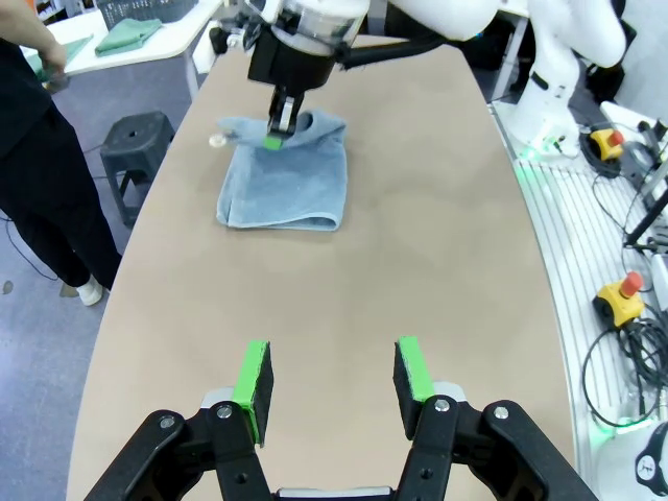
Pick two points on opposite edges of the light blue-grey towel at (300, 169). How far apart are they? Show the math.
True size ≈ 18.2 cm
Edges: (228, 168), (345, 171)
Size in the image = √((345 − 228)² + (171 − 168)²) = 117 px
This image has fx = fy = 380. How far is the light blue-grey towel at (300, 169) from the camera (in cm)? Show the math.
Distance from the camera = focal length × true size ÷ size in the image = 380 × 18.2 ÷ 117 = 59.1 cm
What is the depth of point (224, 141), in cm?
60.4
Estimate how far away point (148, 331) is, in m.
0.420
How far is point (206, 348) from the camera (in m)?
0.413
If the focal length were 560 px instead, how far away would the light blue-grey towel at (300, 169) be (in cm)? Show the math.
Distance from the camera = focal length × true size ÷ size in the image = 560 × 18.2 ÷ 117 = 87.1 cm
